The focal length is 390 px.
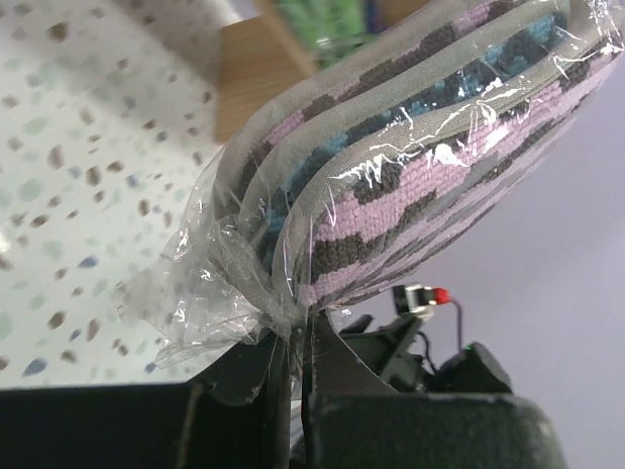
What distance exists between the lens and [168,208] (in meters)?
0.50

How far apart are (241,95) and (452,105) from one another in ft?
1.75

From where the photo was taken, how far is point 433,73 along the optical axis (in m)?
0.12

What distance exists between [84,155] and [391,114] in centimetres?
38.1

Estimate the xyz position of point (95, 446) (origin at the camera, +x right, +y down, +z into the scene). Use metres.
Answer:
(-0.017, 0.017, 0.031)

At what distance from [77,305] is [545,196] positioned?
0.80 metres

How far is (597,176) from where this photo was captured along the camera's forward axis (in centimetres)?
73.8

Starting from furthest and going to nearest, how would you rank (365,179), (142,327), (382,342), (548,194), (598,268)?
(548,194), (598,268), (142,327), (382,342), (365,179)

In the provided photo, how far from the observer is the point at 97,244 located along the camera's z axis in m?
0.41

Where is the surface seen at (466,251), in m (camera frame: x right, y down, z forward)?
(0.321, 0.035, 0.809)

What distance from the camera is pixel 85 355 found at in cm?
38.3

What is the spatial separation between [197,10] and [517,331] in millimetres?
785

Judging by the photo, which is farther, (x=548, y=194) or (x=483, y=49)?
(x=548, y=194)

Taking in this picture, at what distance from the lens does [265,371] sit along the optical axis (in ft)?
0.26

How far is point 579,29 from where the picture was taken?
12.4 centimetres

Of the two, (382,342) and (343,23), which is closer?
(343,23)

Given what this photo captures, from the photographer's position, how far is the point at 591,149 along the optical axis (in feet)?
2.46

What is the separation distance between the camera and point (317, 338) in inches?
3.94

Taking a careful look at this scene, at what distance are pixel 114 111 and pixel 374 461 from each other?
48.6 centimetres

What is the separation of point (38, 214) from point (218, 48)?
1.318ft

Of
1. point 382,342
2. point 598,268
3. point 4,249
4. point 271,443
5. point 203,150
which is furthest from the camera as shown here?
point 598,268

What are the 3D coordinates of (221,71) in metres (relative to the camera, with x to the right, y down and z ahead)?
(-0.143, -0.257, 0.624)
